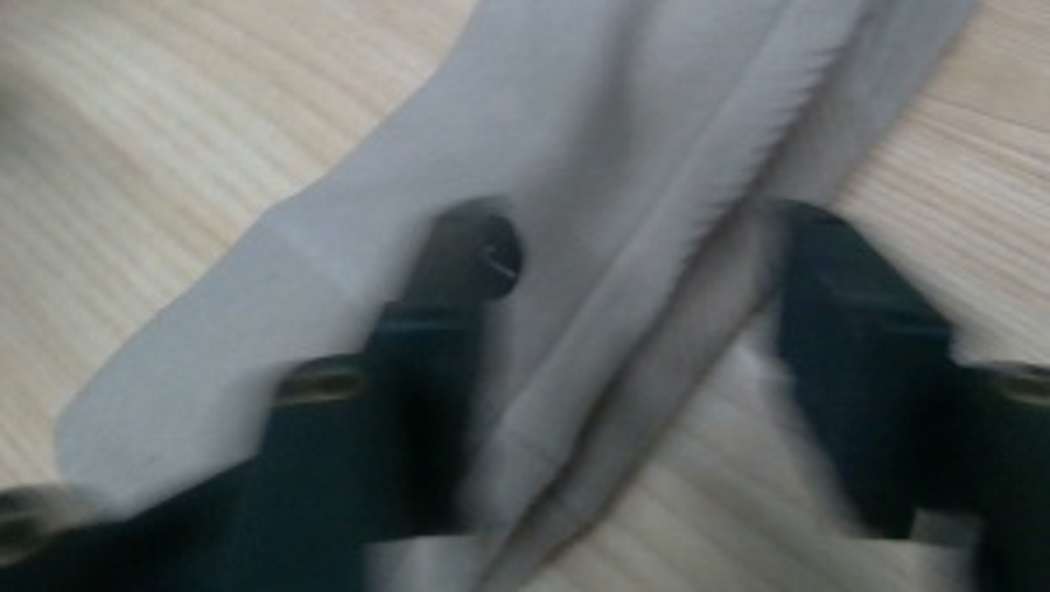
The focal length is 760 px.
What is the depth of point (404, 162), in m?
0.158
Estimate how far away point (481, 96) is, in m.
0.161
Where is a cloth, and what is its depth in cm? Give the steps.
Position in the image: (726, 5)
Edge pixels: (439, 72), (723, 348)
Size in pixels = √((723 − 439)² + (348 − 72)²) = 396 px
True size ≈ 8.5 cm
Distance from the camera = focal length × true size / size in pixels = 760 × 8.5 / 396 = 16.3 cm
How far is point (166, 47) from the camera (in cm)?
21.3
